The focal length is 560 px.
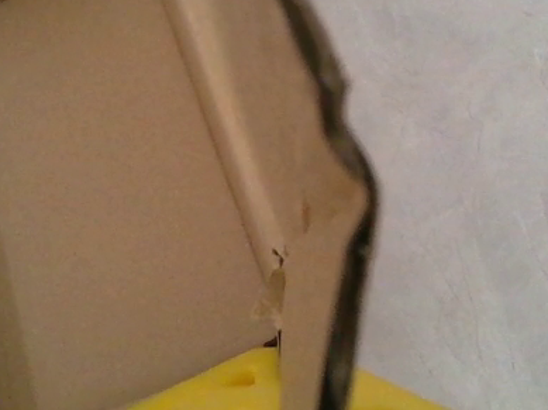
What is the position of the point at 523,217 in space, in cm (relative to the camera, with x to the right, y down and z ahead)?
(12.1, 0.6, 26.6)

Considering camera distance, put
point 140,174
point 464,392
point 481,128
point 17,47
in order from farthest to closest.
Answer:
point 17,47 > point 140,174 > point 481,128 > point 464,392

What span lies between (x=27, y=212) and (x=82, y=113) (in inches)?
2.51

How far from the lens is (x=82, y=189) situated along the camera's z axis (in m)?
0.309

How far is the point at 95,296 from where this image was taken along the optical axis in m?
0.295

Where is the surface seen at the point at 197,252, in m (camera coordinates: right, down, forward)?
(-0.039, 0.025, 0.289)

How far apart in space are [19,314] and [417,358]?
0.209 meters

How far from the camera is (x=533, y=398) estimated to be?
249 millimetres

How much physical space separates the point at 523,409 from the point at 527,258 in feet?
0.221

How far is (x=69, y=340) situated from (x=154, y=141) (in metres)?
0.114

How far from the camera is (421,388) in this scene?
0.259m

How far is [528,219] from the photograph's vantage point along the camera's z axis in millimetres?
266

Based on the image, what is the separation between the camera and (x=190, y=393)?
7.8 cm

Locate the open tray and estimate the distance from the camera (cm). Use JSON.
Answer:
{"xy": [75, 159], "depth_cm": 31.3}

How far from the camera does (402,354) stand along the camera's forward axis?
0.264 m

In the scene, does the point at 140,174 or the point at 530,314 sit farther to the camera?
the point at 140,174

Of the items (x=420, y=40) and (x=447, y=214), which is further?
(x=420, y=40)

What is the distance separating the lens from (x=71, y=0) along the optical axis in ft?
1.105
